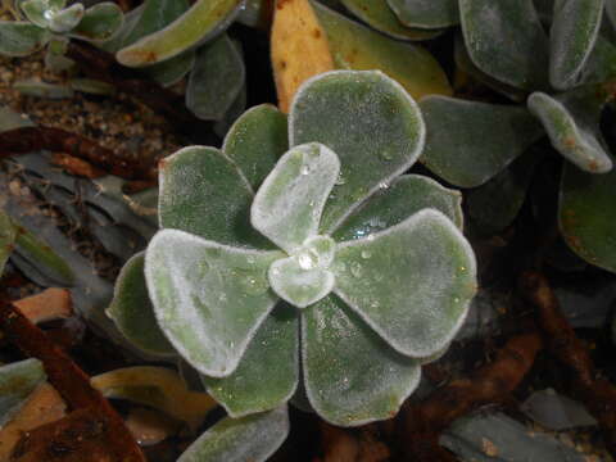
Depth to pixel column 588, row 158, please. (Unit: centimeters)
25.1 cm, roughly.
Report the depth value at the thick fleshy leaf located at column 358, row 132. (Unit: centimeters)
Roughly 23.6 cm from the viewpoint.
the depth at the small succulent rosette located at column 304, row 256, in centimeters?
Looks like 23.3 cm.
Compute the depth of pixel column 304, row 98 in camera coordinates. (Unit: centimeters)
Pixel column 304, row 98 sits about 23.1 cm away.
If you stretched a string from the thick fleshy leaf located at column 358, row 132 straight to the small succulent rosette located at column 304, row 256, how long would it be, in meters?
It comes to 0.033 m.
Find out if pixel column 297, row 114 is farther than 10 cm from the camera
yes
